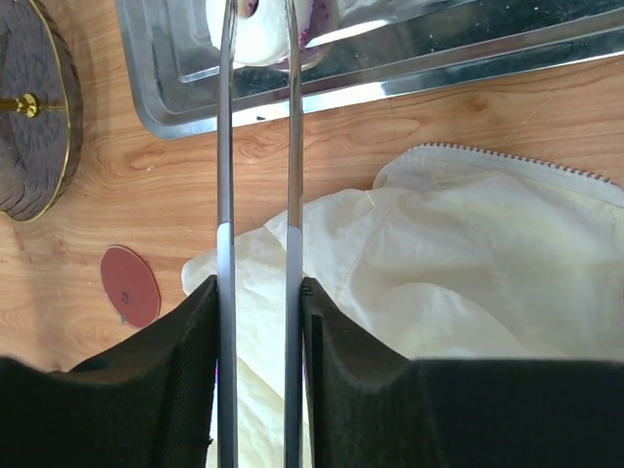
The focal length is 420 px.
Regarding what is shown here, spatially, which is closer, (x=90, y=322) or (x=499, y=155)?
(x=499, y=155)

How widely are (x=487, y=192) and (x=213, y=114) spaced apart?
0.196m

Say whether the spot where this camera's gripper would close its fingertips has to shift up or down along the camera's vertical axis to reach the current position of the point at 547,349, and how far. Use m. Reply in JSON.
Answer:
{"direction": "down", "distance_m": 0.038}

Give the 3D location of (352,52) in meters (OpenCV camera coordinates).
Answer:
(0.024, -0.109, 0.252)

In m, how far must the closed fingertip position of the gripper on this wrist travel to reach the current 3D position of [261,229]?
0.114

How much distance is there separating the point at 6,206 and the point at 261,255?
1.195ft

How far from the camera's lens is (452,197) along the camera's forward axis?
0.680 feet

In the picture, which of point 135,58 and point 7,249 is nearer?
point 135,58

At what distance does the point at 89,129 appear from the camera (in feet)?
1.249

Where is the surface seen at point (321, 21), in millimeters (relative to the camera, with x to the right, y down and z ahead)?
(5, -130, 256)

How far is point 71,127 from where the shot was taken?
1.133 feet

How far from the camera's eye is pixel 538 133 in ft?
0.720

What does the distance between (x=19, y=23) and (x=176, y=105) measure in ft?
0.717

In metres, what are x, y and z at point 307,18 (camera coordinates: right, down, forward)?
(-0.003, -0.133, 0.256)

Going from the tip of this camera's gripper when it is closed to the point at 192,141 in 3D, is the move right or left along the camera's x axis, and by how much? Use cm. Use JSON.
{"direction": "left", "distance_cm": 7.8}

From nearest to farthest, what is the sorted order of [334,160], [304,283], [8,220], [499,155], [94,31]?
[304,283] < [499,155] < [334,160] < [94,31] < [8,220]

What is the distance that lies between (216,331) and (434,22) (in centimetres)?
20.1

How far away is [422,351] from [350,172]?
0.412ft

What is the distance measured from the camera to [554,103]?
214 mm

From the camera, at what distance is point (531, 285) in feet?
0.720

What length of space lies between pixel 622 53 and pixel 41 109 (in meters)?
0.466

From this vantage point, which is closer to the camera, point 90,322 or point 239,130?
point 239,130

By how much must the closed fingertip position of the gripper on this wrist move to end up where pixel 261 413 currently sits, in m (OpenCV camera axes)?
(-0.011, 0.082, 0.084)

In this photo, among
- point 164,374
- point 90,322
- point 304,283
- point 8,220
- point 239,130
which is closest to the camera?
point 164,374

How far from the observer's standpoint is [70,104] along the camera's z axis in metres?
0.339

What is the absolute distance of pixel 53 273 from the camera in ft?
1.532

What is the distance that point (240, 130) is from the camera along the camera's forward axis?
30.2cm
